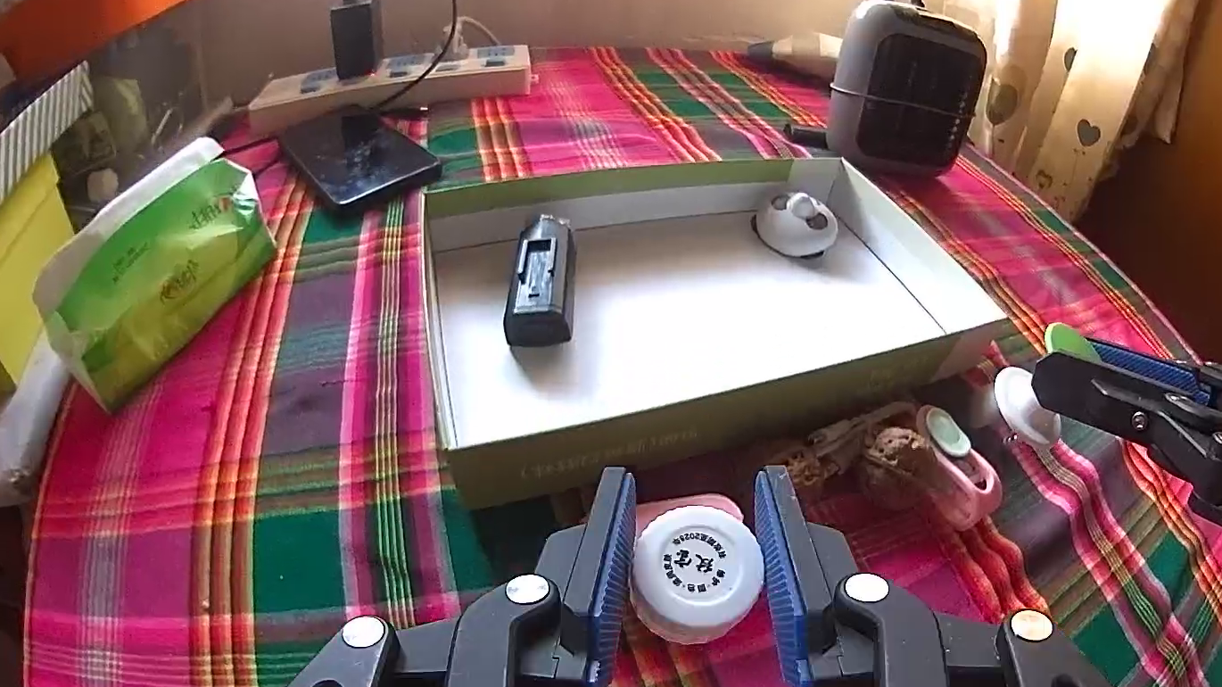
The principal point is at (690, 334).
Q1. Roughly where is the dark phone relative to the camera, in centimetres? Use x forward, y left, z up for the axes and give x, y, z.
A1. [29.0, 21.6, 11.6]

